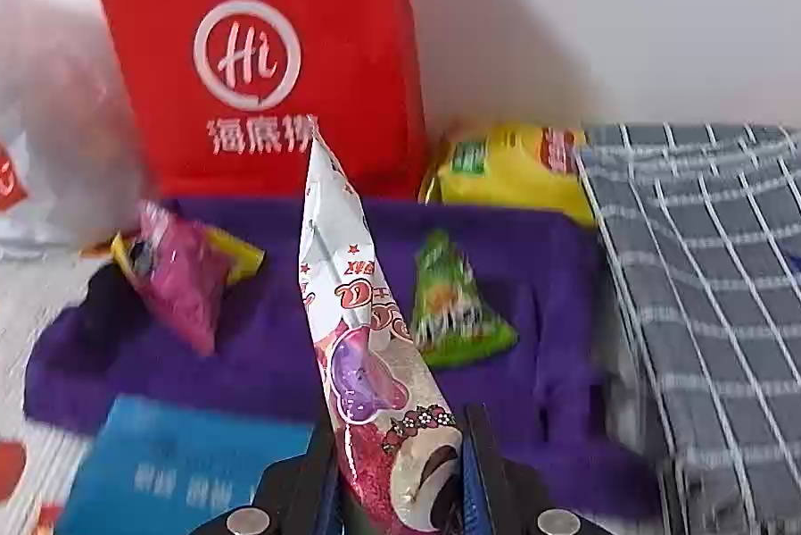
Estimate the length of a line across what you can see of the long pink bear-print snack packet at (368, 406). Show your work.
Actual size ≈ 2.2 cm
Opposite edges: (329, 413), (442, 395)
Size in the image = sqrt((442 - 329)^2 + (413 - 395)^2) = 114 px
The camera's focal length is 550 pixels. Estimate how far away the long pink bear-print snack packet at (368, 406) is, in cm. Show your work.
Distance from the camera = focal length * actual size / size in the image = 550 * 2.2 / 114 = 10.6 cm
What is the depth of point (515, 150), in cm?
43.2
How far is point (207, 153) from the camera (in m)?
0.420
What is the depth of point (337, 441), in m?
0.101
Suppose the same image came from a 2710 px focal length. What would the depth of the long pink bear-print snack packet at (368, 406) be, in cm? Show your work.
Distance from the camera = focal length * actual size / size in the image = 2710 * 2.2 / 114 = 52.3 cm
